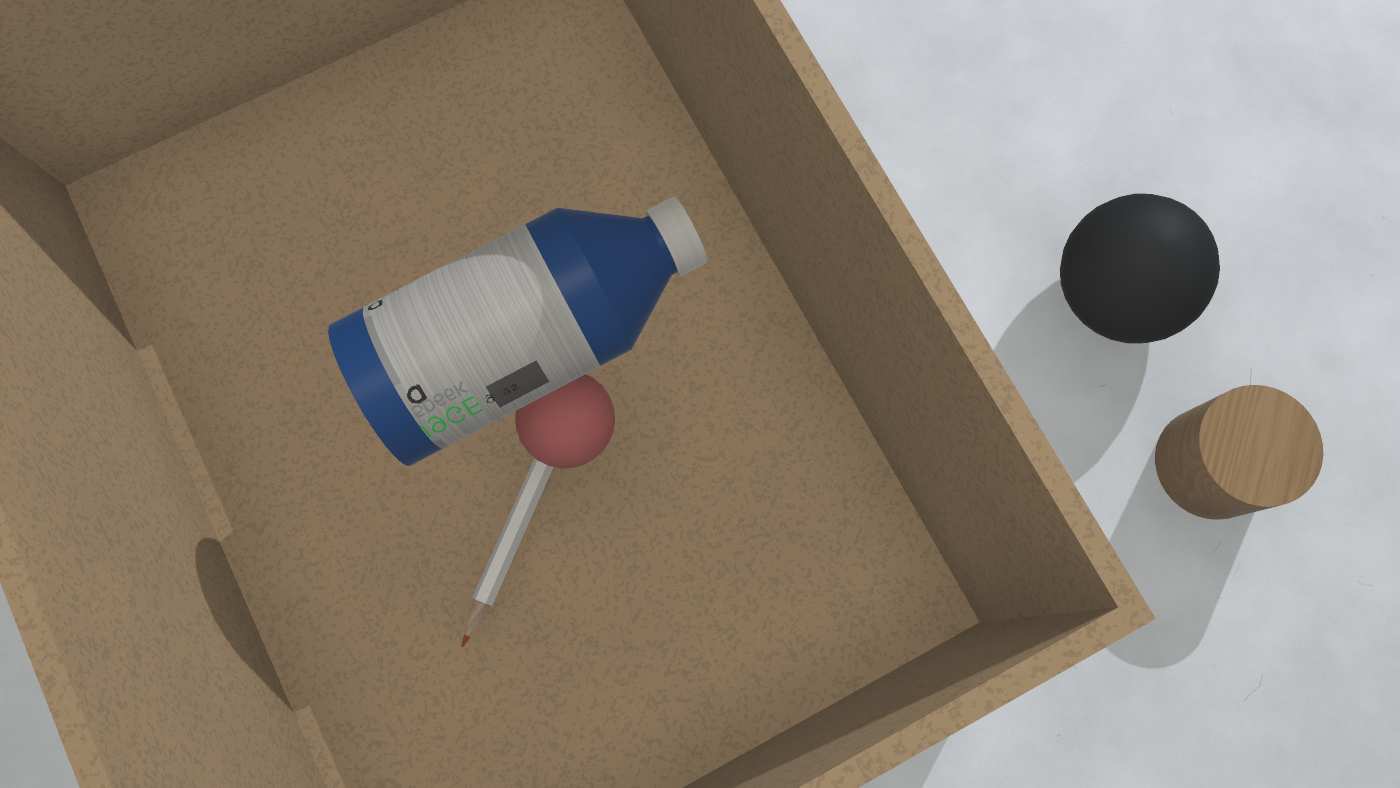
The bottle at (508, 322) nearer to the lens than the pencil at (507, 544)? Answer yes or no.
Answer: Yes.
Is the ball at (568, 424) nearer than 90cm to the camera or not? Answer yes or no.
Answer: Yes.
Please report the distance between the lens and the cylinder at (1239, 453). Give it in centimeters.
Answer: Roughly 47.2cm from the viewpoint.
